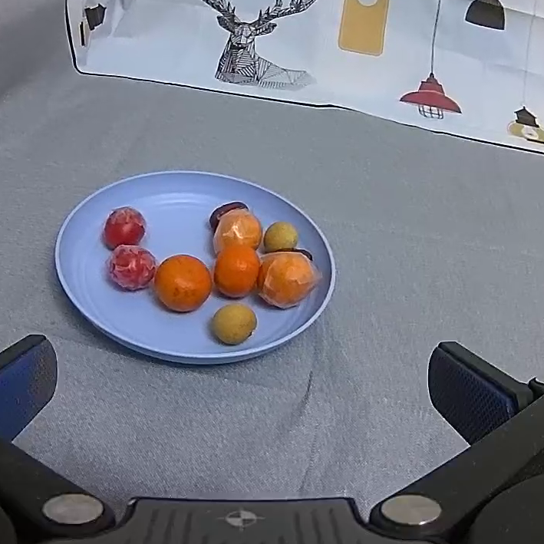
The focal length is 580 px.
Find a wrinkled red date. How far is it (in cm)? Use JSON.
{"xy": [131, 267], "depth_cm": 38.3}
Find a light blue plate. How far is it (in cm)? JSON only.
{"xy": [178, 204], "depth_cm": 47.4}
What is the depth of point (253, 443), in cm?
31.3
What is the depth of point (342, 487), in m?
0.293
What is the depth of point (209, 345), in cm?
36.5
